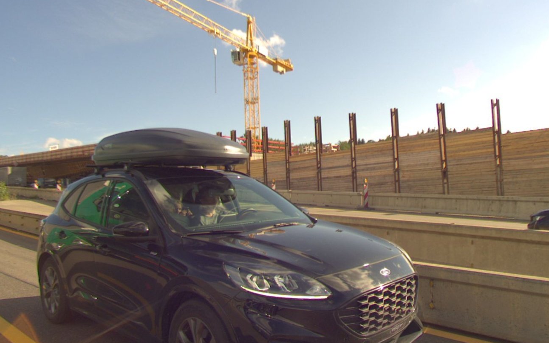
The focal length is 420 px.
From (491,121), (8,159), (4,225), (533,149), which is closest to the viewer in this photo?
(4,225)

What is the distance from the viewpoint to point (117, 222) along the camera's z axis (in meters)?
4.40

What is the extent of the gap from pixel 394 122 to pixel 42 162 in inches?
2360

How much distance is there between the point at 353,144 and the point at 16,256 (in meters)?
22.8

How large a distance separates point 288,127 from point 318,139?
3235mm

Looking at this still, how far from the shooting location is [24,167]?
7562 cm

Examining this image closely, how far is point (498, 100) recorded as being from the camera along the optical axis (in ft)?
74.4

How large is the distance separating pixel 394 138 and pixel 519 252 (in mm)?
22174

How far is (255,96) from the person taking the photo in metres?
77.6

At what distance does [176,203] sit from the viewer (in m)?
5.04

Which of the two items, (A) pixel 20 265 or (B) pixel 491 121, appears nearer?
(A) pixel 20 265

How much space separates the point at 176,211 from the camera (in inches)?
199

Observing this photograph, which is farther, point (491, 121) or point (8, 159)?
point (8, 159)

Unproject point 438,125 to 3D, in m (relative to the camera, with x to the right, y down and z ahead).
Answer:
(9.86, -2.67, 24.90)

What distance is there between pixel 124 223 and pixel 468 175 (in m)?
22.9

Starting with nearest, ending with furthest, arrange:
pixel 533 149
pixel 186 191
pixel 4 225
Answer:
pixel 186 191 < pixel 4 225 < pixel 533 149

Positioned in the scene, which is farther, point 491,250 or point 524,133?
point 524,133

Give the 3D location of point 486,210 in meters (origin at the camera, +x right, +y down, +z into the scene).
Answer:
(8.00, 1.43, 15.54)

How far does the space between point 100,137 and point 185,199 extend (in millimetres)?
1161

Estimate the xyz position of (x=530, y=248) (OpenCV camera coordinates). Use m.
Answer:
(3.29, 0.96, 5.25)

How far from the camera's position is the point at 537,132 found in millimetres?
21175

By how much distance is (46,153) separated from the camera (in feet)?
219

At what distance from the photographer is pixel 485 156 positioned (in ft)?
75.2
